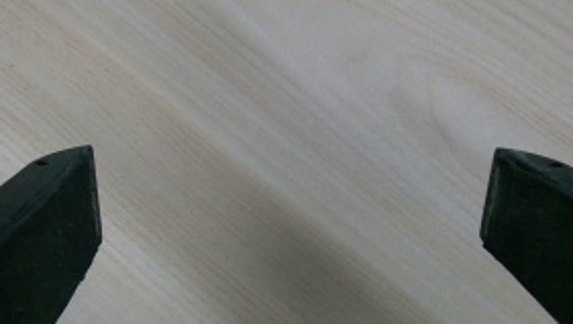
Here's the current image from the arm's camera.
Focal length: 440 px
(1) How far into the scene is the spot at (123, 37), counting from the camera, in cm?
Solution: Roughly 16.1 centimetres.
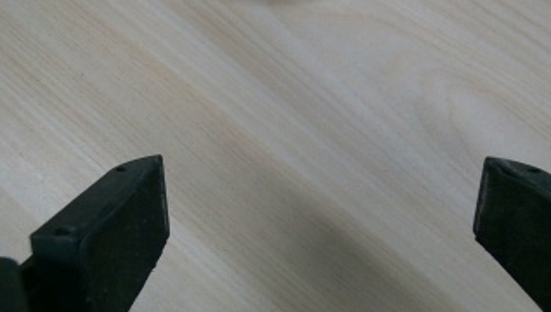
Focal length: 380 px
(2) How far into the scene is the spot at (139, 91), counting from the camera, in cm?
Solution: Roughly 15.9 centimetres.
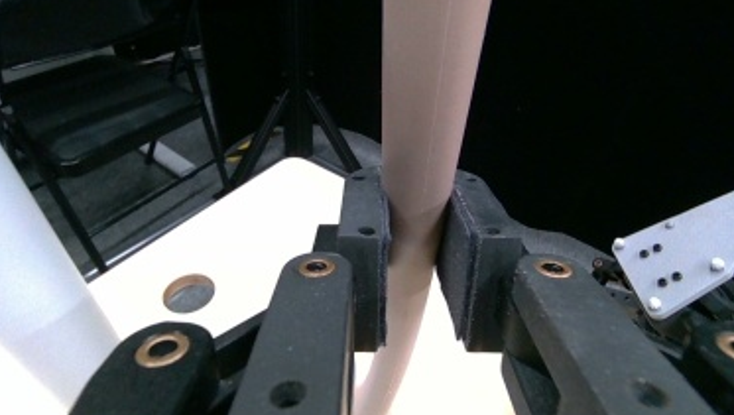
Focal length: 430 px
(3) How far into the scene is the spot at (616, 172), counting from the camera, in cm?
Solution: Roughly 103.4 centimetres.
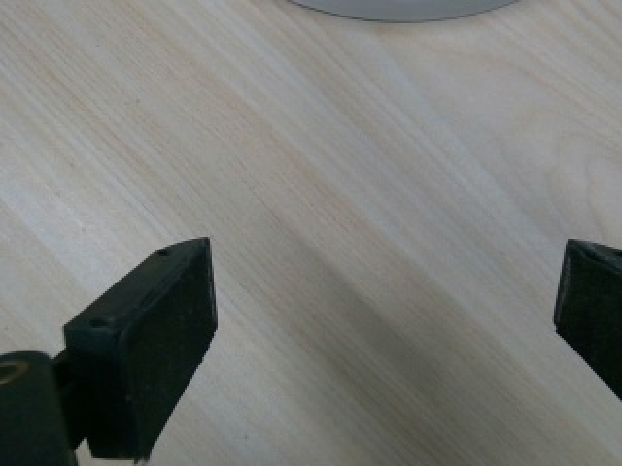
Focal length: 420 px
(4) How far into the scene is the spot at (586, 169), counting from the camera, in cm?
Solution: Roughly 13.6 centimetres.
